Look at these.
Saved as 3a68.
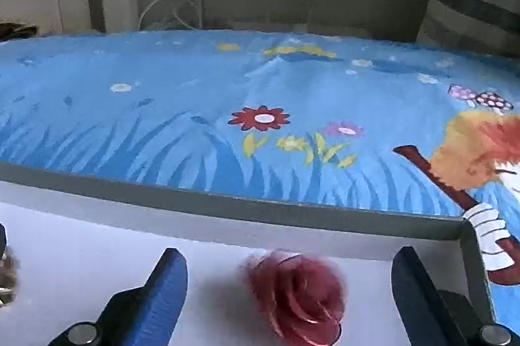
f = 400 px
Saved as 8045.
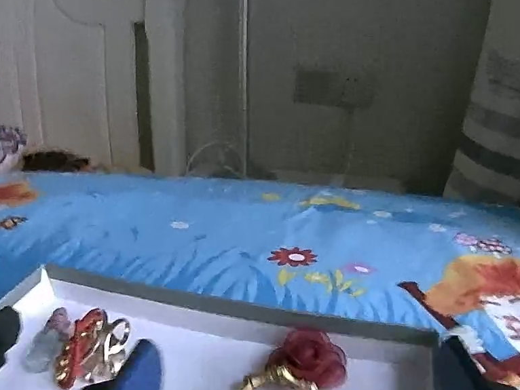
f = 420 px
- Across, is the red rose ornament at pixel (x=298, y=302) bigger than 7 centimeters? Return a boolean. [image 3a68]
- False
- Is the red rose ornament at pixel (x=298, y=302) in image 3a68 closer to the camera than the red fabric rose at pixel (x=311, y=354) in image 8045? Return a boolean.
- True
